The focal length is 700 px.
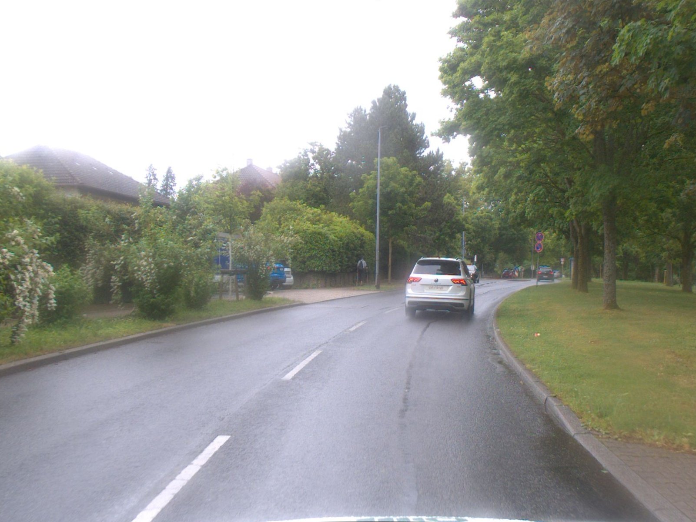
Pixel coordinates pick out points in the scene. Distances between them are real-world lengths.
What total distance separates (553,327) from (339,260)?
83.5ft

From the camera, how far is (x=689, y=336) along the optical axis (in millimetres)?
13111

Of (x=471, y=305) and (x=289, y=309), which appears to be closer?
(x=471, y=305)

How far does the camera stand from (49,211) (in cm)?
1674

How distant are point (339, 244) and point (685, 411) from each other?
32.6m

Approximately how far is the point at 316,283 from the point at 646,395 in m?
30.5

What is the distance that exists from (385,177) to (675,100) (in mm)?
31639

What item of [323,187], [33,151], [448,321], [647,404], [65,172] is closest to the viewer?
[647,404]

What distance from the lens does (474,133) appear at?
17.6 meters

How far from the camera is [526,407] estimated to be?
7671 millimetres

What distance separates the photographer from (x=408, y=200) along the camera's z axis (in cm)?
4109

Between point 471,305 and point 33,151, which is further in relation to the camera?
point 33,151

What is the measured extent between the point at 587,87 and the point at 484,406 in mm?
5525

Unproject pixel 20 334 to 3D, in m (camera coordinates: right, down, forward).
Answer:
(-4.99, 1.07, 10.92)

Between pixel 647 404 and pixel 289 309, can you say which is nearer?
pixel 647 404

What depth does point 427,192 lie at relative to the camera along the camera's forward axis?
4868 cm

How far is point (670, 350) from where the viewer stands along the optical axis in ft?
35.7

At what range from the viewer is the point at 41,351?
1032cm

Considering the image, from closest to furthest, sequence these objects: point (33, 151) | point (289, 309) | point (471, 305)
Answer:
point (471, 305) → point (289, 309) → point (33, 151)

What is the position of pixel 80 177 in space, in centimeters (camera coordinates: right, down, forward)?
(-1590, -472, 4245)

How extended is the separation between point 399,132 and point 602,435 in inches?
1783

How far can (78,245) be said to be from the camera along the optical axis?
17.6 meters

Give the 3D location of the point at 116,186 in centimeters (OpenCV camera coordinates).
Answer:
(-1483, -454, 4573)
